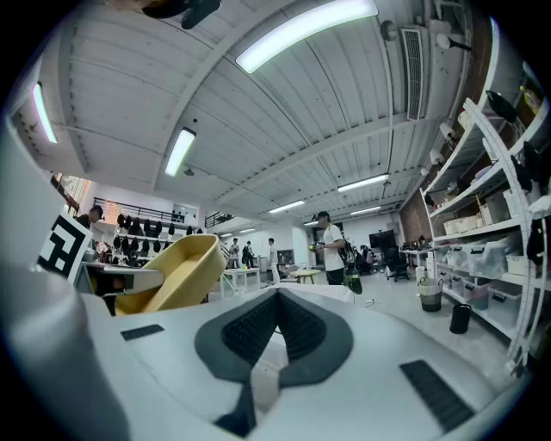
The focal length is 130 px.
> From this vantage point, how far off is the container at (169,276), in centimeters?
Around 17.4 cm.
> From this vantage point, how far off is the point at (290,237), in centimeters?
Around 553.1 cm.
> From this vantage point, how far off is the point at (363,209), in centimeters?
Around 475.8 cm.
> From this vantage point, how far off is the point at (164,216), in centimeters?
Around 673.2 cm.
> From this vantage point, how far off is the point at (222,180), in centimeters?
Around 307.9 cm.
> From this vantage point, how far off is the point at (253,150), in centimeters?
Around 220.3 cm.
